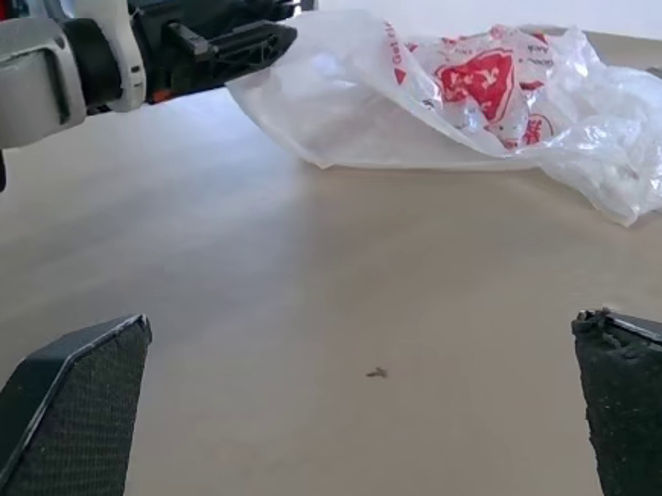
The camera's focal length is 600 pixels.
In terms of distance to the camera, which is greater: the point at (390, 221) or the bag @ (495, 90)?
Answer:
It's the bag @ (495, 90).
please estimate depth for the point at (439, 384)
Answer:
Maybe 230 millimetres.
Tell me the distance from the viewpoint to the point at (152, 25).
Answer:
Looks like 324 millimetres.
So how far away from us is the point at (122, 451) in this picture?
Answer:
Its depth is about 84 millimetres.
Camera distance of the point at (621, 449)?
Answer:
Roughly 84 millimetres from the viewpoint.
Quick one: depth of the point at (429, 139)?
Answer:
It's roughly 411 millimetres from the lens.
